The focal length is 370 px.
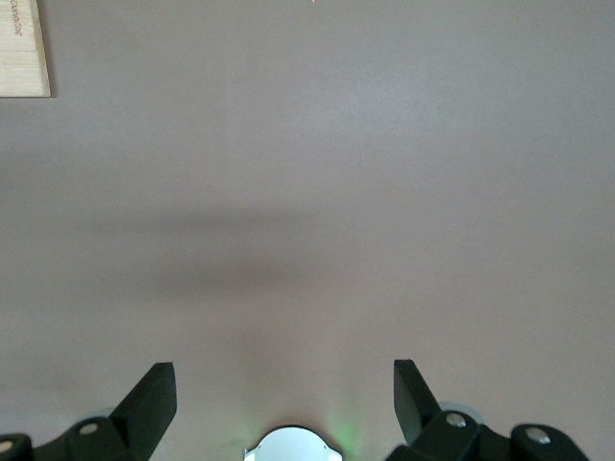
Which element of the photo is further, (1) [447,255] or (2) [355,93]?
(1) [447,255]

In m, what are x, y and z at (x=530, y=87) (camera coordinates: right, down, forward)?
(0.338, -0.221, 0.564)

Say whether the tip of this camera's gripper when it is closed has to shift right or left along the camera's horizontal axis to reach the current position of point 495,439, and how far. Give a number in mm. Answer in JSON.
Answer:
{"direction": "right", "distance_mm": 63}

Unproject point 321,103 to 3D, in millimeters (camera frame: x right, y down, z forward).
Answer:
(18, -200, 577)

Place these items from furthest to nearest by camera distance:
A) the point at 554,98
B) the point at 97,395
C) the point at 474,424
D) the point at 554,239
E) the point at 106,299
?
the point at 97,395
the point at 106,299
the point at 554,239
the point at 554,98
the point at 474,424

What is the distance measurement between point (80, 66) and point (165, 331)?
460mm

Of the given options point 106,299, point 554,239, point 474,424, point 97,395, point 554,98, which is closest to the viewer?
point 474,424

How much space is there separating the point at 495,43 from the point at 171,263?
2.045ft

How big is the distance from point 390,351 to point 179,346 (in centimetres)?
38.3

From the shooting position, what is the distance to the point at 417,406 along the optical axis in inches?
4.55

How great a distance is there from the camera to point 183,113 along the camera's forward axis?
1.925 feet

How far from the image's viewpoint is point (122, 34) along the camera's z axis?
564 mm

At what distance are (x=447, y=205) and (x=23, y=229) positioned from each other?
71.8 centimetres

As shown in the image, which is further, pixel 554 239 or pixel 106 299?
pixel 106 299

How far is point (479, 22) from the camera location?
54.6cm

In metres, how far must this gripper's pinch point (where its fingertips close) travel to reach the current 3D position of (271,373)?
0.559

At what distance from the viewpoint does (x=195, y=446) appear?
0.723 m

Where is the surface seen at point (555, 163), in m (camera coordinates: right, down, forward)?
(0.392, -0.109, 0.587)

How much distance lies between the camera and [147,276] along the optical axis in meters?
0.647

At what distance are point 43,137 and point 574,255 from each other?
89.9 centimetres

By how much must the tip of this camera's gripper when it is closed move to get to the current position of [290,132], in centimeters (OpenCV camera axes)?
(-2.0, -21.8, 42.4)

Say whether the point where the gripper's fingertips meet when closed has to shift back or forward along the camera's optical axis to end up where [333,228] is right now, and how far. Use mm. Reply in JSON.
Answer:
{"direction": "forward", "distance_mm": 456}

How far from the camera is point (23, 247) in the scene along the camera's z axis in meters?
0.640

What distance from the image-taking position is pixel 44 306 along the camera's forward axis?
664 millimetres

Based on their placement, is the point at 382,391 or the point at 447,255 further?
the point at 382,391

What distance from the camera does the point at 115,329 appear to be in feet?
2.203

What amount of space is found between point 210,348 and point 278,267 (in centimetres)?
20.0
